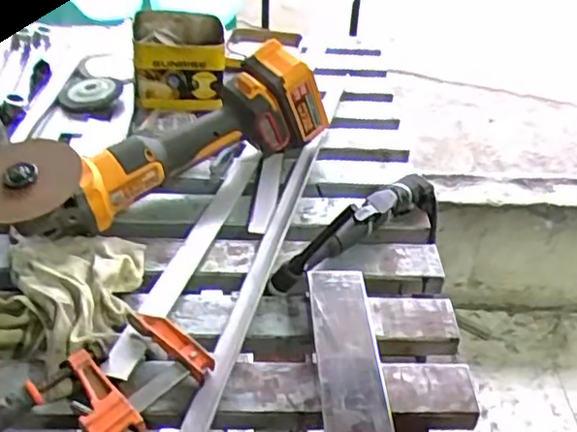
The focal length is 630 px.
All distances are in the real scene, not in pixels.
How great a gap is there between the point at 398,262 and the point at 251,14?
90.62 inches

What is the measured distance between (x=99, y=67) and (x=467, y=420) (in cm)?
71.0

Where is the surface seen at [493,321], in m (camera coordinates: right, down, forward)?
(0.557, 0.286, 1.685)

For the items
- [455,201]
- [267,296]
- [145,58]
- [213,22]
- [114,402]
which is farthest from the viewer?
[455,201]

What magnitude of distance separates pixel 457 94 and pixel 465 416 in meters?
1.78

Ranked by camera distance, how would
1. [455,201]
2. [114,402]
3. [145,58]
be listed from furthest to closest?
1. [455,201]
2. [145,58]
3. [114,402]

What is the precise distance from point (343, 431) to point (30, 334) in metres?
0.27

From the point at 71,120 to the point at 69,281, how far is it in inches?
11.76

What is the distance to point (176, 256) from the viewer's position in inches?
23.46

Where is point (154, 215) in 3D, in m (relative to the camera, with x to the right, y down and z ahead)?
(-0.139, 0.000, 0.662)

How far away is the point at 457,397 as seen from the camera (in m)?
0.50

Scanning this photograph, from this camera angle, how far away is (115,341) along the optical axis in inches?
20.36

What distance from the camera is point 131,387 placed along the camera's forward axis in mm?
491

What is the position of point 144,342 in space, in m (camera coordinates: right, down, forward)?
(-0.117, 0.103, 0.517)

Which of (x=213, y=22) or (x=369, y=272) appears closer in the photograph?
(x=369, y=272)

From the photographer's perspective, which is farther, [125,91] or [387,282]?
[125,91]

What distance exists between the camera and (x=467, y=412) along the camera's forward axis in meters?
0.49

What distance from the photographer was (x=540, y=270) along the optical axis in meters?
1.64

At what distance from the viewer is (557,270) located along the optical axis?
1.64 metres

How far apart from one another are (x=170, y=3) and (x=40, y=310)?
1705mm

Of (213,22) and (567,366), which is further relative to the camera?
(567,366)

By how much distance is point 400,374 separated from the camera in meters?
0.51

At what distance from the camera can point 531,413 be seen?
149.3 cm
